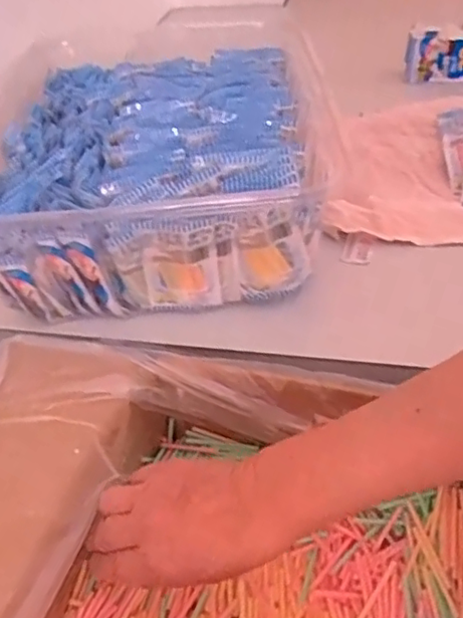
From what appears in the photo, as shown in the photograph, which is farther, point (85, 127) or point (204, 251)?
point (85, 127)

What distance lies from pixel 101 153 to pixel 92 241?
13.1 centimetres

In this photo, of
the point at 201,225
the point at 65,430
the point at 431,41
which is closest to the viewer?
the point at 65,430

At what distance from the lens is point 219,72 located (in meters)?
0.728

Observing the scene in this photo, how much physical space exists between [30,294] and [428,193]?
1.412ft

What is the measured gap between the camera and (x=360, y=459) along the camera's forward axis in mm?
354

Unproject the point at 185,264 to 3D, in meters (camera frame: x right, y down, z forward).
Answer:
(-0.039, -0.037, 0.513)

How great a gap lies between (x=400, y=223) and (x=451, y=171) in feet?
0.362

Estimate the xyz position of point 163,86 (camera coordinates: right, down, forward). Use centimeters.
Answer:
(-8.1, -26.2, 71.6)

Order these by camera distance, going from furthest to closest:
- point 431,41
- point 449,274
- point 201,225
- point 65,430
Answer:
point 431,41 → point 449,274 → point 201,225 → point 65,430

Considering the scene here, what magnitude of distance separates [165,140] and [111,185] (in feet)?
0.326

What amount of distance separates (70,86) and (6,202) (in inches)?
10.37

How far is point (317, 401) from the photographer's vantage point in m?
0.468

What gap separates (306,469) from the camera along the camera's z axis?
36.2 centimetres

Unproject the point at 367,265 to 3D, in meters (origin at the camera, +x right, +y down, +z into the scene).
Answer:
(0.132, -0.042, 0.595)

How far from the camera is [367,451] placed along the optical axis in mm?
352

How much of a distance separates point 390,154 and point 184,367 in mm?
382

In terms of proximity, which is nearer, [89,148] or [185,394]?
[185,394]

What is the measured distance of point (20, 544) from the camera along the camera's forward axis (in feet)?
1.238

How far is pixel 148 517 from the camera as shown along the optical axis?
0.373 metres

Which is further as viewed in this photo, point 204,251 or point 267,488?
point 204,251

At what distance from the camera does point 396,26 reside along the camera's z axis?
1.269 m

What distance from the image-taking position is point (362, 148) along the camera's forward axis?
700 mm
